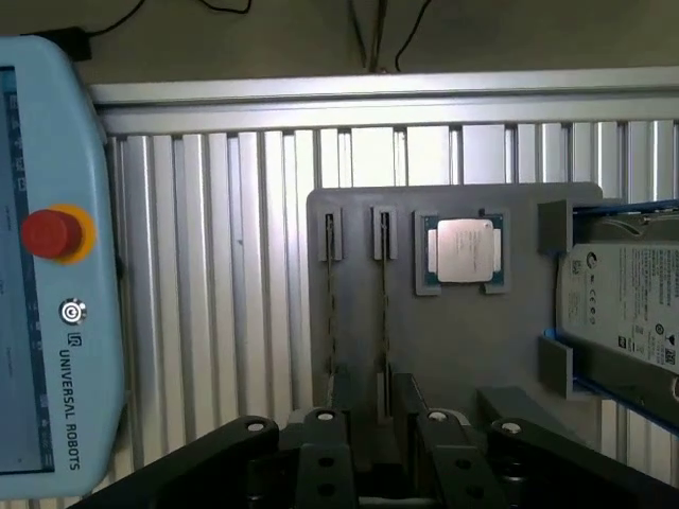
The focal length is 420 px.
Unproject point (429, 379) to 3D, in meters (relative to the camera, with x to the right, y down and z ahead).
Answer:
(0.064, 0.085, 0.294)

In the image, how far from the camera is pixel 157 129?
0.970ft

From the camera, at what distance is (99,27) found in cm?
111.5

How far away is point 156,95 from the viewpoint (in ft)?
0.96

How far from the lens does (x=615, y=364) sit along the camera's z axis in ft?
0.74

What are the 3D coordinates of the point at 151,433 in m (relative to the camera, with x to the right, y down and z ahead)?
(-0.138, 0.128, 0.305)

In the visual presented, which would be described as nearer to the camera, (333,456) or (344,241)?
(333,456)

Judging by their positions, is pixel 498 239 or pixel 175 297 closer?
pixel 498 239

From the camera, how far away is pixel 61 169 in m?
0.26

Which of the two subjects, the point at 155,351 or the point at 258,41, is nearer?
the point at 155,351

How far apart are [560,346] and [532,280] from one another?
0.163ft

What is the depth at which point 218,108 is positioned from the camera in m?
0.30

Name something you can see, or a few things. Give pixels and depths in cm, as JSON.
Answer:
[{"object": "grey holder", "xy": [424, 338], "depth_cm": 29.3}, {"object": "hard drive", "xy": [626, 306], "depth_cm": 21.8}, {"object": "teach pendant", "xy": [48, 256], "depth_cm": 24.0}, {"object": "processor chip", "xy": [463, 250], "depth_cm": 27.7}, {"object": "ram", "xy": [384, 306], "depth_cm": 29.0}]

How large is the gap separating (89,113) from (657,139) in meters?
0.39

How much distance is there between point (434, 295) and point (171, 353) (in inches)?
7.62

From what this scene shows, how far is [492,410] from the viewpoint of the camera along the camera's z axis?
263mm

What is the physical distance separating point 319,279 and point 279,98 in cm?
13.2

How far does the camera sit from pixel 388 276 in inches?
11.49
